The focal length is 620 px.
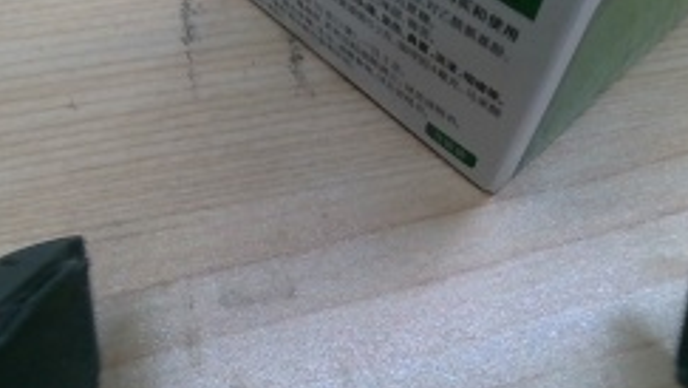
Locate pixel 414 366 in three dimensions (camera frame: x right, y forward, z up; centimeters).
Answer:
(1.1, 9.8, -2.8)

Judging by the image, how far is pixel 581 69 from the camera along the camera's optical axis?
9.3 cm

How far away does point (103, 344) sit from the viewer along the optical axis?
97mm

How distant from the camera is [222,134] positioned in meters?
0.119

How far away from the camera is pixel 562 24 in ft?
0.255

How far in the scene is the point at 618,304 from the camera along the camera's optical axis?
104 millimetres

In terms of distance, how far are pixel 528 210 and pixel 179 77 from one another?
7.3 centimetres

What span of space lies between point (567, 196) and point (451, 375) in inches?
1.59

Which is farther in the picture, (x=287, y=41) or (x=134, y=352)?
(x=287, y=41)

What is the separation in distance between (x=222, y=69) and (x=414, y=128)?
0.042 m

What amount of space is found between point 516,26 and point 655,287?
5.3 cm

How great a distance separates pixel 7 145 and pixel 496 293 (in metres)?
0.096

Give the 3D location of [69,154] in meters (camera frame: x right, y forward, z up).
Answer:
(-0.053, 0.116, 0.008)

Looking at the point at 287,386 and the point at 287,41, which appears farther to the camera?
the point at 287,41

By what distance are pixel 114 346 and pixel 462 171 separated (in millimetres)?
68

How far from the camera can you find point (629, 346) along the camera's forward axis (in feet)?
0.328

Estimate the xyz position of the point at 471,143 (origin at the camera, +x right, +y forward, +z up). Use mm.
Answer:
(22, 106, 9)

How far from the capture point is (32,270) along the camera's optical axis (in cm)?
7.1

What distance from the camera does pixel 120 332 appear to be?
0.099 meters

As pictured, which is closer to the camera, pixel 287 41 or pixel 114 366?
pixel 114 366

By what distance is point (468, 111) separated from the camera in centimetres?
10.1
